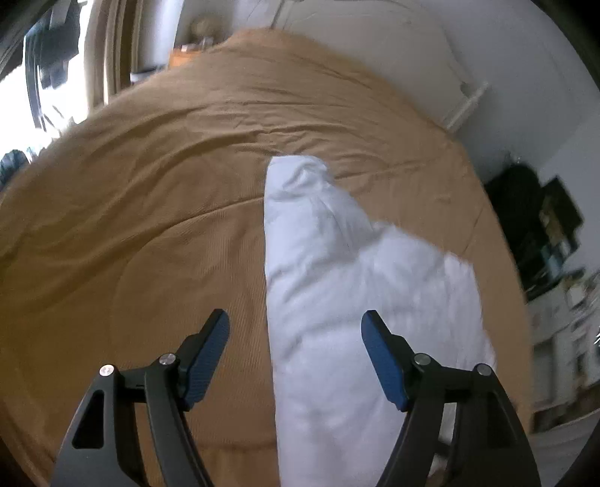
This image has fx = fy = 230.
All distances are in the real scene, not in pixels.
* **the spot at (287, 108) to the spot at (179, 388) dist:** 0.62 metres
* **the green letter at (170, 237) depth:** green letter not found
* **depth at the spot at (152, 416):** 0.05 metres
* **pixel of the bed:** (150, 187)
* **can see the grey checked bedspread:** no
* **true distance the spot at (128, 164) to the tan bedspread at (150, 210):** 0.10 metres
